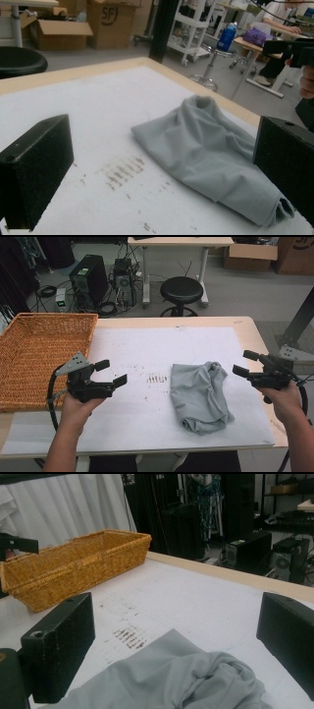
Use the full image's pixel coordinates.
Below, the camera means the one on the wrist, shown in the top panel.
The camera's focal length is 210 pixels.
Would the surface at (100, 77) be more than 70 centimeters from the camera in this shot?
no
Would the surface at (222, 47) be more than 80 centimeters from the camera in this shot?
yes
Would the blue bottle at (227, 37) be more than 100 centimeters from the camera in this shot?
yes
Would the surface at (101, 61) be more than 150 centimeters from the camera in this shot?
yes
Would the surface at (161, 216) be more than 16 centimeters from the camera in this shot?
yes
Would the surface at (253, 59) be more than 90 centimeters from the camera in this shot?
yes
